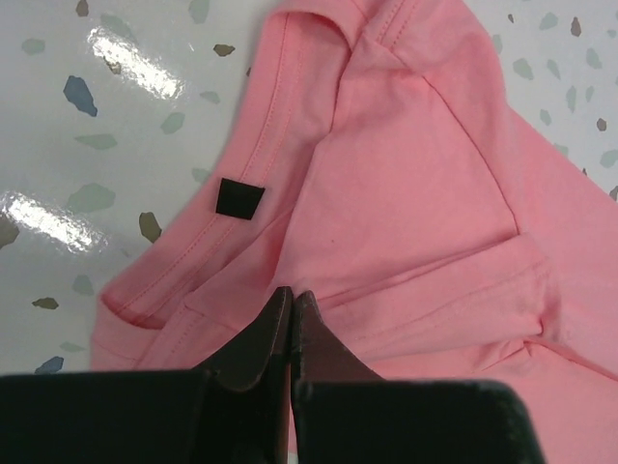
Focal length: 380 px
Relative to the pink fabric near <454, 246>, is steering to the left a move toward or away from it?
Answer:
away from
If the pink fabric near <454, 246> were pushed sideways toward the image's middle, would it go left or right?
Answer:
left
